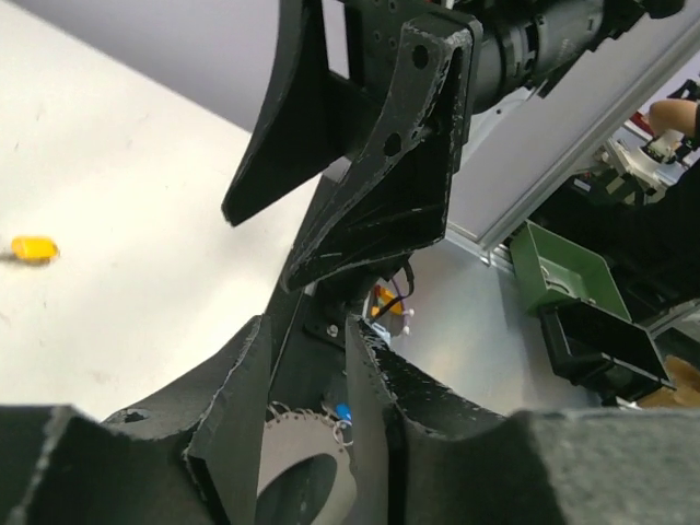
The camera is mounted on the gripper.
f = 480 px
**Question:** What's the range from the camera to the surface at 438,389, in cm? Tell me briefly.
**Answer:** Approximately 8.9 cm.

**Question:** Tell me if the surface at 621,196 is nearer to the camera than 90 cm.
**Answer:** no

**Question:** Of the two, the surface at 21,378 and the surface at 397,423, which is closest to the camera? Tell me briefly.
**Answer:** The surface at 397,423 sits closer.

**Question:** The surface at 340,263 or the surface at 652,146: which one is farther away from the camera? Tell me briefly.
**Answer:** The farther one is the surface at 652,146.

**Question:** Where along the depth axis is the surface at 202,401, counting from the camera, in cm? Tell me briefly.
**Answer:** The surface at 202,401 sits about 7.8 cm away.

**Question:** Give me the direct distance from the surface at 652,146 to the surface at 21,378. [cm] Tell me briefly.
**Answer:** Approximately 217.2 cm.

